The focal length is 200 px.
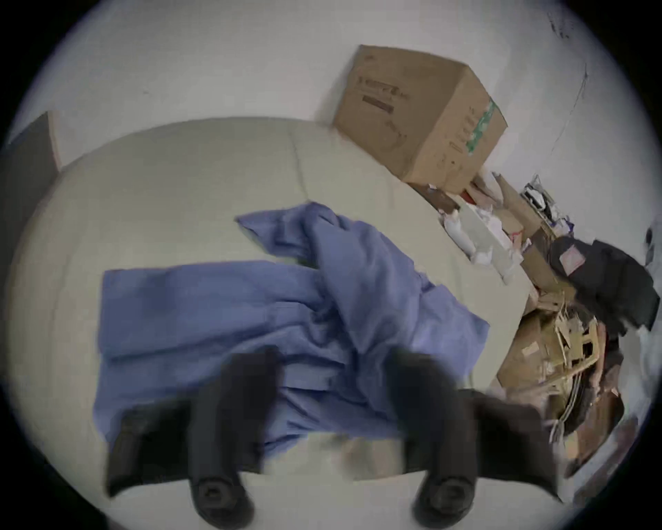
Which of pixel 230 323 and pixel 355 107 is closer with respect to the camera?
pixel 230 323

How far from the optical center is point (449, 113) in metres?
0.423

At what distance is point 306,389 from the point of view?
6.13 inches

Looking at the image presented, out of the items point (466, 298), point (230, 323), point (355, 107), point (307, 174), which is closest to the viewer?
point (230, 323)

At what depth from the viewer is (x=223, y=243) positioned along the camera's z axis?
10.12 inches

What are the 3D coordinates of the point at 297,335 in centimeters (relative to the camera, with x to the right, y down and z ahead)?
(-3.2, 6.7, 17.9)

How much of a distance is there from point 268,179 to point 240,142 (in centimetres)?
24.7

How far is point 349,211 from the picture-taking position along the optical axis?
0.392m

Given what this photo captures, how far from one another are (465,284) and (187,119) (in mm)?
1158

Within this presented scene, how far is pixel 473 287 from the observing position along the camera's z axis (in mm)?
400

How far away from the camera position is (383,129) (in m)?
0.636

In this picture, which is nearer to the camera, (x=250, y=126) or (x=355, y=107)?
(x=250, y=126)

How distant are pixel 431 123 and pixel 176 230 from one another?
727 mm

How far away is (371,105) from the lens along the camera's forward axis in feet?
2.108

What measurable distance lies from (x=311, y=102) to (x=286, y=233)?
0.895 meters

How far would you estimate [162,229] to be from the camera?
0.768ft

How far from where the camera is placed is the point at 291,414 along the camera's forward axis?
14.7 centimetres

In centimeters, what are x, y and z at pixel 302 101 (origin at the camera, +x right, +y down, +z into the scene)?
(-13.9, -79.2, 72.2)

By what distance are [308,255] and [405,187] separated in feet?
1.618

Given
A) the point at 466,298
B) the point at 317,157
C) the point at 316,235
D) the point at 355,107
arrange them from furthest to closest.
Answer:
the point at 355,107 → the point at 317,157 → the point at 466,298 → the point at 316,235

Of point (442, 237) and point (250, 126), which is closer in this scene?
point (442, 237)

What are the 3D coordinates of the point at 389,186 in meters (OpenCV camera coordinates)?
(0.177, -0.244, 0.551)

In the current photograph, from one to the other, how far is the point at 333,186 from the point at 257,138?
1.091 feet
